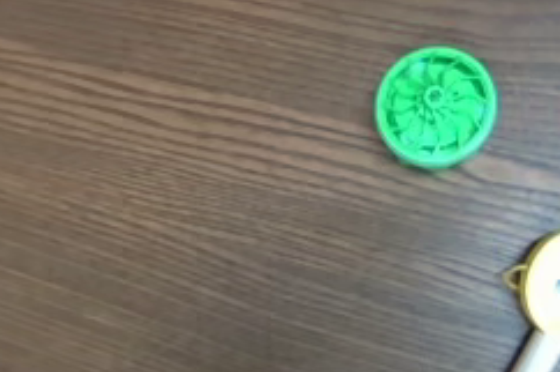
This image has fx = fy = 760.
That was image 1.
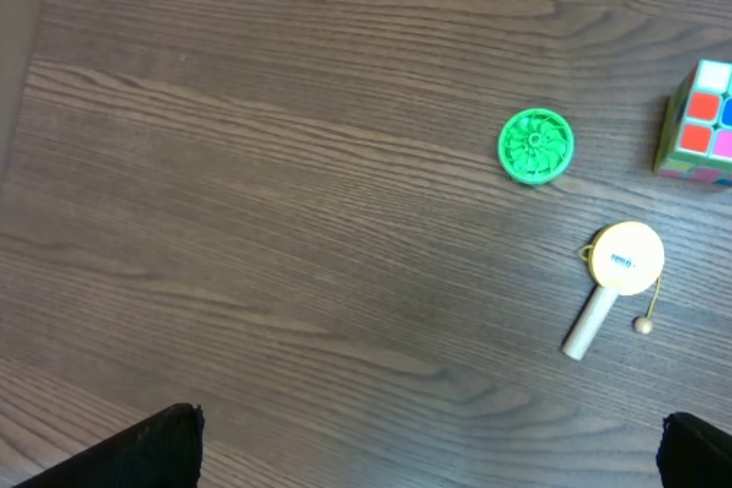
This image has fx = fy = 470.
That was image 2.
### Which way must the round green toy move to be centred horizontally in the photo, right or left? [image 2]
left

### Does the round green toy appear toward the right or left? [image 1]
right

